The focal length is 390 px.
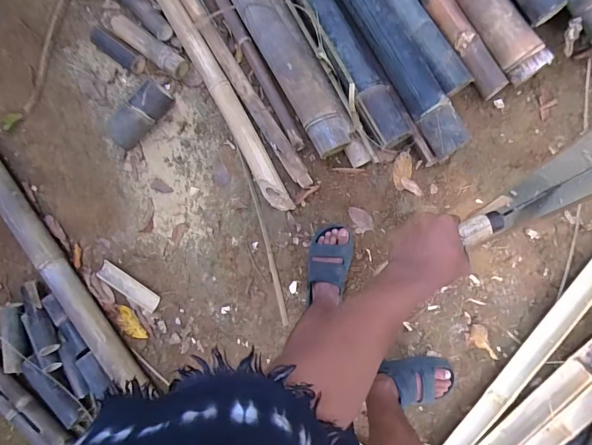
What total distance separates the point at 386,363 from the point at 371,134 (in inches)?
23.31

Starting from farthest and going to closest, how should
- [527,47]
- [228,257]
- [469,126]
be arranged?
[228,257] → [469,126] → [527,47]

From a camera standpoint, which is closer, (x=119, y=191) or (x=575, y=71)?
(x=575, y=71)

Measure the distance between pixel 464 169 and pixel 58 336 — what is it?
4.273ft

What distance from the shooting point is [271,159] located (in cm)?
112.0

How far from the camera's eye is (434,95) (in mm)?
953

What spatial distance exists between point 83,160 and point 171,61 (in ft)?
1.456

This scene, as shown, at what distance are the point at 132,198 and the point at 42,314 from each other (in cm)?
45.5

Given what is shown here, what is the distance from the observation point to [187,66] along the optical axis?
1173 millimetres

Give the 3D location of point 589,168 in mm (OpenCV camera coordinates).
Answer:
(301, -56, 405)

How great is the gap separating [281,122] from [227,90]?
0.175 m

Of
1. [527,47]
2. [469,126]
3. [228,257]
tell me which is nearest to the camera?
[527,47]

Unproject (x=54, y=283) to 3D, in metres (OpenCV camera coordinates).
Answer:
(-0.734, 0.185, 1.200)

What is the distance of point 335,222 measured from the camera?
109.9 cm

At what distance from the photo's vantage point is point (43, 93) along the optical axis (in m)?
1.293

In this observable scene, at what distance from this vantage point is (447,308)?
3.475 ft

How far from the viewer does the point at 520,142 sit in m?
1.026

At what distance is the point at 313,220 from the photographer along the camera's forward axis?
44.13 inches

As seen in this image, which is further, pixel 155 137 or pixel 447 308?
pixel 155 137

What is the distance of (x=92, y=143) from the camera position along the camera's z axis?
1308 mm

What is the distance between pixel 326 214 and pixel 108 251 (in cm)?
72.3

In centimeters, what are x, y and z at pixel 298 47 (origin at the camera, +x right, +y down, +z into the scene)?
(0.6, -47.3, 106.8)

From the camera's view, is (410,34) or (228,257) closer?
(410,34)
